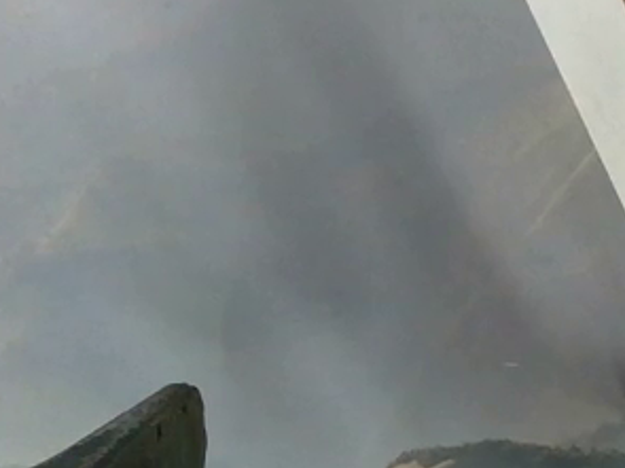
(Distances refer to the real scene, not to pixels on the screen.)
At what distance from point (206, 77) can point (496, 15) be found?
0.047 m

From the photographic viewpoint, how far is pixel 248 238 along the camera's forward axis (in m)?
0.160

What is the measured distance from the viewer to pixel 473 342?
15.4 centimetres

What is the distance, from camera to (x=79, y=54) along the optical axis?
0.513 feet

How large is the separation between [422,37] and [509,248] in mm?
36

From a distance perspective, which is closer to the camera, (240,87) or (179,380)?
(240,87)

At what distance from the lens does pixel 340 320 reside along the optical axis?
161 mm

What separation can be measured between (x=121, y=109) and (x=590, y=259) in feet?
0.265

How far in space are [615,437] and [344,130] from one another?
7.0 cm

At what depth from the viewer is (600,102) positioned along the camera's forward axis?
0.133 m

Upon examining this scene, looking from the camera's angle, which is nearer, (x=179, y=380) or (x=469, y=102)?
(x=469, y=102)

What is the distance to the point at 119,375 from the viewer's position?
180 millimetres

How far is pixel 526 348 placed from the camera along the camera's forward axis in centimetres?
15.2

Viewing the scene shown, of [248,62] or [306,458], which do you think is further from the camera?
[306,458]

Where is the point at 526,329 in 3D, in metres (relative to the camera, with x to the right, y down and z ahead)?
(0.036, 0.016, 0.150)

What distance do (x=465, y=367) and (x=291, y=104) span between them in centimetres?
5.3

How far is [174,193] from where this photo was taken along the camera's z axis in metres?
0.161

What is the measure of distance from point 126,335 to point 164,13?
0.061 m

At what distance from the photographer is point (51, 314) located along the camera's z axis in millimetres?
179

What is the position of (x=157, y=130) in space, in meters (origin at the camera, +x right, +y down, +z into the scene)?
(-0.025, -0.017, 0.157)

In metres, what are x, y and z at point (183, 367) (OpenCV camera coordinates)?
(-0.024, 0.025, 0.174)
